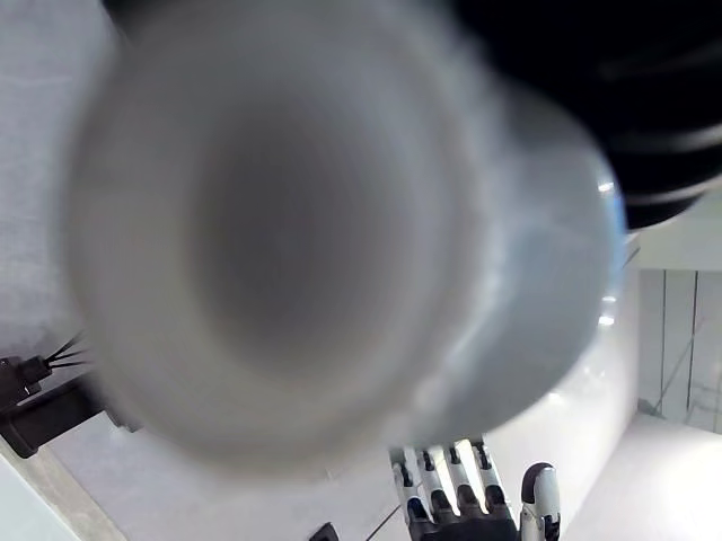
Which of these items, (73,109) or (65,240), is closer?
(65,240)

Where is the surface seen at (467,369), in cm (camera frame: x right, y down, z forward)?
(3.5, 3.2, 12.4)

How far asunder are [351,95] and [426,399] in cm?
10.5

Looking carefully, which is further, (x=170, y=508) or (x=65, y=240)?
(x=170, y=508)

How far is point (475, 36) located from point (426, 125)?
2.8 cm

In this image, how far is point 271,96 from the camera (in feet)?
0.302

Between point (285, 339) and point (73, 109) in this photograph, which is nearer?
point (285, 339)

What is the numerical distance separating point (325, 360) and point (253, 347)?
0.080ft

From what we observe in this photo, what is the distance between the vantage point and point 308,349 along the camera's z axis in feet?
0.376

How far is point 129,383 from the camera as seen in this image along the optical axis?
0.371 feet

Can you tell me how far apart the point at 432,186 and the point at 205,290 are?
81 millimetres

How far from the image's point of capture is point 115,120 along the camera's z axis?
3.71 inches

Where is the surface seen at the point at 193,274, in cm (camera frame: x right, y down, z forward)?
(-5.8, -0.2, 11.1)

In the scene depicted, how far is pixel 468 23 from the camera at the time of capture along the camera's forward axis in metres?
0.099

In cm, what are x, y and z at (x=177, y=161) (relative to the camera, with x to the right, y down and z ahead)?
(-5.3, -3.3, 9.4)

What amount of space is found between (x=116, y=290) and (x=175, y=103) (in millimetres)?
57

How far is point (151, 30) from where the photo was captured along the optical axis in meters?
0.085

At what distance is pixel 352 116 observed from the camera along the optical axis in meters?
0.097

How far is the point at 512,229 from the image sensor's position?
0.116 meters

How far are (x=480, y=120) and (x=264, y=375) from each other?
11.0 centimetres

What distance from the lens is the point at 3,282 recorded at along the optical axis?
0.329 metres
